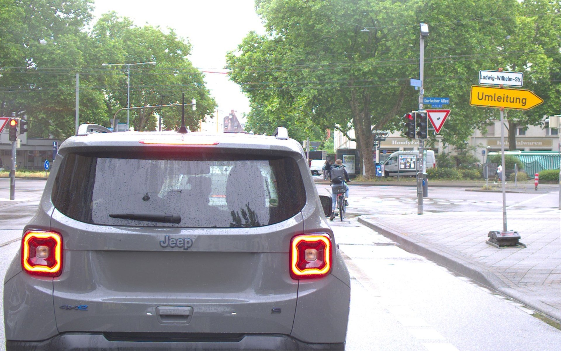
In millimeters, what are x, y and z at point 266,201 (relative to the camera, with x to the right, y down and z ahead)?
(-59, 144, 4842)

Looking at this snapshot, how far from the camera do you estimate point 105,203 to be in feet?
15.6

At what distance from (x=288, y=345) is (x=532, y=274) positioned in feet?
29.5

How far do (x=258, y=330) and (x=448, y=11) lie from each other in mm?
67139

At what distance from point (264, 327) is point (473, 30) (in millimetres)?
68264

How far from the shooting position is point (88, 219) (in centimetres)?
475

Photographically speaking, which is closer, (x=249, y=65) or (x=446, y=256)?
(x=446, y=256)

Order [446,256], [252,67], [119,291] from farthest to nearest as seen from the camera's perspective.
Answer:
[252,67] → [446,256] → [119,291]

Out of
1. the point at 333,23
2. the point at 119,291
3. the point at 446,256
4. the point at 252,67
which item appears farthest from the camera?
the point at 252,67

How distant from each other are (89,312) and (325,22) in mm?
67713

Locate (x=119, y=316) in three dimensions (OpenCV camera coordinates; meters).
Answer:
(-0.75, 0.68, 4.72)

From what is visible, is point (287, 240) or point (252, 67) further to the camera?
point (252, 67)

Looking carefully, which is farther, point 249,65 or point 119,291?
point 249,65

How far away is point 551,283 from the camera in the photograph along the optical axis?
12.5 metres

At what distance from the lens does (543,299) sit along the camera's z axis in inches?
456

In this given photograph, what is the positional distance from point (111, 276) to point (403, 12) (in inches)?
2606

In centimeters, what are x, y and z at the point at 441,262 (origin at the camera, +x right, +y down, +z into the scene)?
(262, 144, 1614)

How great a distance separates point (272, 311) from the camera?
4812 mm

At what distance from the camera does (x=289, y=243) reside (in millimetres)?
4874

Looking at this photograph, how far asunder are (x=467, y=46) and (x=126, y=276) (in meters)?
68.3

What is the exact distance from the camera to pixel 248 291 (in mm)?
4722

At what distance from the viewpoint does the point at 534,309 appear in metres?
11.1

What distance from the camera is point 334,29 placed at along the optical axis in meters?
70.6
